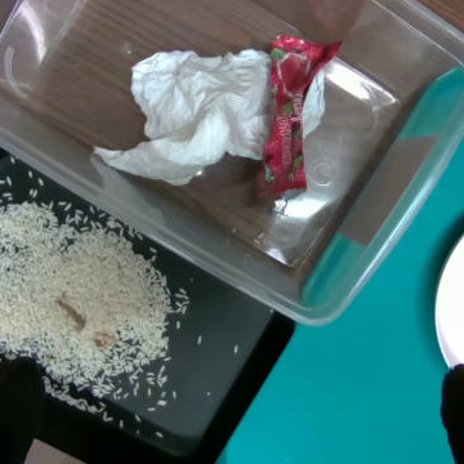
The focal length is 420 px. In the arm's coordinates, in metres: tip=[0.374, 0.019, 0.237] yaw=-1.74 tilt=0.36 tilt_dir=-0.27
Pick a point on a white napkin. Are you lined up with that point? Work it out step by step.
White napkin: pixel (201, 96)
Going straight down, the gripper lands at: (233, 264)
Error right in the picture ≈ -0.022 m
Error up in the picture ≈ 0.107 m
Picture right, in the arm's axes = (cos(yaw), sin(yaw)) = (cos(-1.74), sin(-1.74)) = (-0.168, -0.986)
Picture up, in the arm's axes = (-sin(yaw), cos(yaw)) = (0.986, -0.168)
Move = error right · picture right + error up · picture up = -0.022 · (-0.168, -0.986) + 0.107 · (0.986, -0.168) = (0.109, 0.004) m
New position = tip + move = (0.374, 0.019) + (0.109, 0.004) = (0.483, 0.023) m
Length of the move = √(0.109² + 0.004²) = 0.109 m
Lined up (within 0.02 m)? 0.109 ≥ 0.02, so no
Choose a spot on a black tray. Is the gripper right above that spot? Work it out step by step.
Black tray: pixel (227, 317)
Going straight down, the gripper lands at: (233, 264)
Error right in the picture ≈ -0.003 m
Error up in the picture ≈ -0.059 m
Picture right, in the arm's axes = (cos(yaw), sin(yaw)) = (cos(-1.74), sin(-1.74)) = (-0.168, -0.986)
Picture up, in the arm's axes = (-sin(yaw), cos(yaw)) = (0.986, -0.168)
Move = error right · picture right + error up · picture up = -0.003 · (-0.168, -0.986) + (-0.059) · (0.986, -0.168) = (-0.058, 0.013) m
New position = tip + move = (0.374, 0.019) + (-0.058, 0.013) = (0.316, 0.032) m
Length of the move = √((-0.058)² + 0.013²) = 0.059 m
Lined up (within 0.02 m)? 0.059 ≥ 0.02, so no
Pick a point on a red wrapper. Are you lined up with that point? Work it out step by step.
Red wrapper: pixel (299, 56)
Going straight down, the gripper lands at: (233, 264)
Error right in the picture ≈ 0.046 m
Error up in the picture ≈ 0.140 m
Picture right, in the arm's axes = (cos(yaw), sin(yaw)) = (cos(-1.74), sin(-1.74)) = (-0.168, -0.986)
Picture up, in the arm's axes = (-sin(yaw), cos(yaw)) = (0.986, -0.168)
Move = error right · picture right + error up · picture up = 0.046 · (-0.168, -0.986) + 0.140 · (0.986, -0.168) = (0.130, -0.069) m
New position = tip + move = (0.374, 0.019) + (0.130, -0.069) = (0.504, -0.050) m
Length of the move = √(0.130² + (-0.069)²) = 0.147 m
Lined up (within 0.02 m)? 0.147 ≥ 0.02, so no
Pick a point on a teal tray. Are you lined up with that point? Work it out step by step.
Teal tray: pixel (344, 406)
Going straight down, the gripper lands at: (233, 264)
Error right in the picture ≈ 0.096 m
Error up in the picture ≈ -0.137 m
Picture right, in the arm's axes = (cos(yaw), sin(yaw)) = (cos(-1.74), sin(-1.74)) = (-0.168, -0.986)
Picture up, in the arm's axes = (-sin(yaw), cos(yaw)) = (0.986, -0.168)
Move = error right · picture right + error up · picture up = 0.096 · (-0.168, -0.986) + (-0.137) · (0.986, -0.168) = (-0.151, -0.072) m
New position = tip + move = (0.374, 0.019) + (-0.151, -0.072) = (0.223, -0.053) m
Length of the move = √((-0.151)² + (-0.072)²) = 0.167 m
Lined up (within 0.02 m)? 0.167 ≥ 0.02, so no
